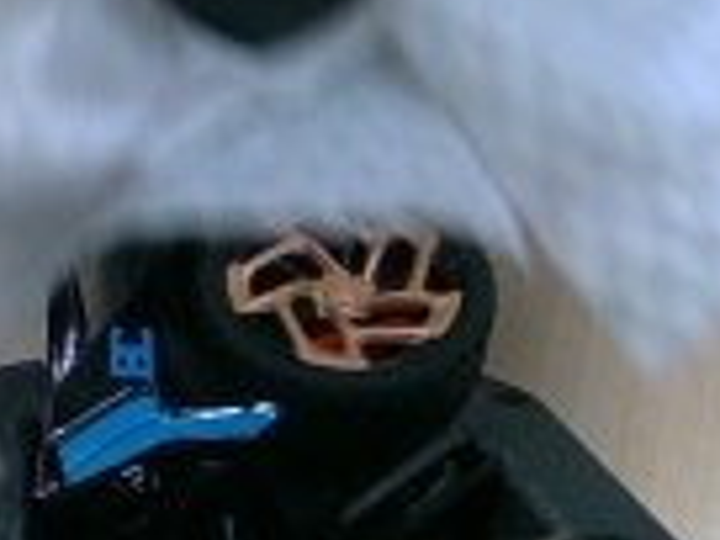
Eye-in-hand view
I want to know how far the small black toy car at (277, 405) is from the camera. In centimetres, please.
8.1 cm.
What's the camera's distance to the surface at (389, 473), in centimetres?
8.4 cm.
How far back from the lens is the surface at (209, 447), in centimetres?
8.1 cm.
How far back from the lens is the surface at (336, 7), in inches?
3.4 in.
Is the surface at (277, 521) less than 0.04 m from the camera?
No.
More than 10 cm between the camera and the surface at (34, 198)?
No.
